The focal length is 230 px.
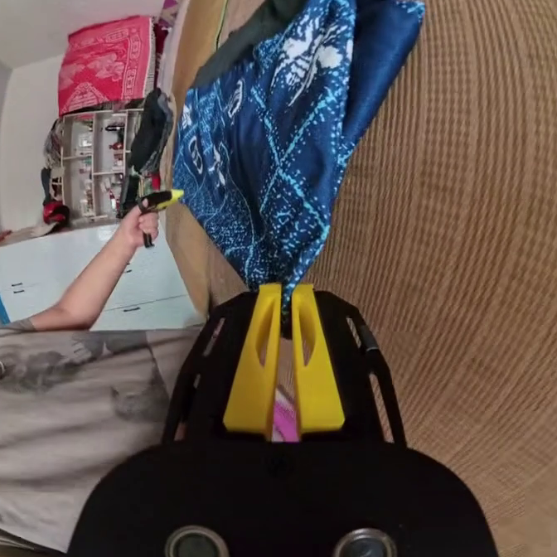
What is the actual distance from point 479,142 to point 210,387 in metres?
0.165

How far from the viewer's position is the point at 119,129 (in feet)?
5.825

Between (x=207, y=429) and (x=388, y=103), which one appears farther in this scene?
(x=388, y=103)

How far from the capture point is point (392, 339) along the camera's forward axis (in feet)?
0.511

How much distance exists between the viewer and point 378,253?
155 millimetres

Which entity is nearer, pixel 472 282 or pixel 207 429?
pixel 207 429

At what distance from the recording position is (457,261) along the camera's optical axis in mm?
108

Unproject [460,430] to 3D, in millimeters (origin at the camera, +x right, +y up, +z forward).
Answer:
(124, -104, 108)

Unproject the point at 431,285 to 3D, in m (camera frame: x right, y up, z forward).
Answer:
(0.094, -0.004, 0.125)

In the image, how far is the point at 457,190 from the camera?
0.099 metres

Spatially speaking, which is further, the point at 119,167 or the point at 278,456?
the point at 119,167

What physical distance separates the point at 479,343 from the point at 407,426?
96 millimetres

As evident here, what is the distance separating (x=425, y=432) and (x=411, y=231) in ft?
0.492

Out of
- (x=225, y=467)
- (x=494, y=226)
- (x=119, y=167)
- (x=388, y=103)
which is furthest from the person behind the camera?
(x=119, y=167)

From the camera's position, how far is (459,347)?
11.1 centimetres

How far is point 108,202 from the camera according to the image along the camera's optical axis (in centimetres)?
206.7

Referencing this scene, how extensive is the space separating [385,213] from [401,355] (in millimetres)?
101

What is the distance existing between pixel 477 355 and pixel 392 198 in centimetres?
11.2

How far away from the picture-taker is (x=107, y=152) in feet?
6.007

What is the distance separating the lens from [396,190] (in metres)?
0.132

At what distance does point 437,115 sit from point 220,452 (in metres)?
0.180

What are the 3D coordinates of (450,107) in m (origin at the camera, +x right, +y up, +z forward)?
(0.094, 0.097, 0.087)

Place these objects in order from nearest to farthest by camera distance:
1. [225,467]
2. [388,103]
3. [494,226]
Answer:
1. [225,467]
2. [494,226]
3. [388,103]
